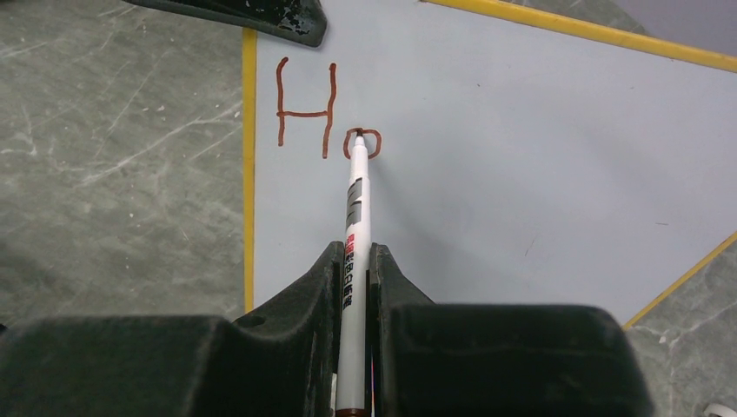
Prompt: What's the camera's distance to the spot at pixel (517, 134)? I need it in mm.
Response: 207 mm

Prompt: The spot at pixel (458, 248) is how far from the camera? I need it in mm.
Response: 265 mm

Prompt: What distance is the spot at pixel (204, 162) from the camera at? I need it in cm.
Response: 35 cm

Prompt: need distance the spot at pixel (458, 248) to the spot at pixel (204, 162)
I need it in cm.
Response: 24 cm

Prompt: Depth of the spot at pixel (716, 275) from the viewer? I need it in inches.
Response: 19 in

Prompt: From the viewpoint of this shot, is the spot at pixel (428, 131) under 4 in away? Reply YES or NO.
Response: NO

